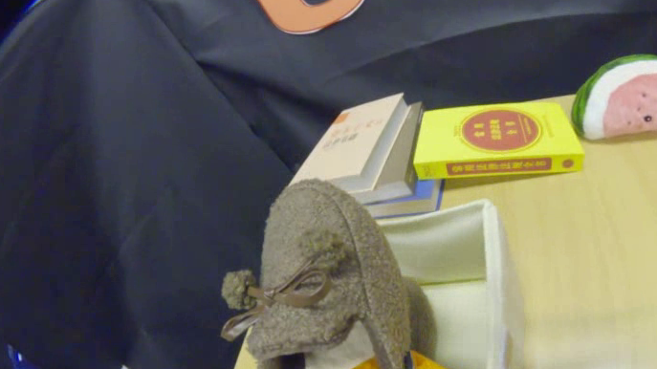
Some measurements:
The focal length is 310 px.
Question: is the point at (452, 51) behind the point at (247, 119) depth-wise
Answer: no

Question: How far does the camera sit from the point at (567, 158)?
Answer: about 0.347 meters

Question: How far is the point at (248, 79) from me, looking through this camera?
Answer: about 0.890 meters

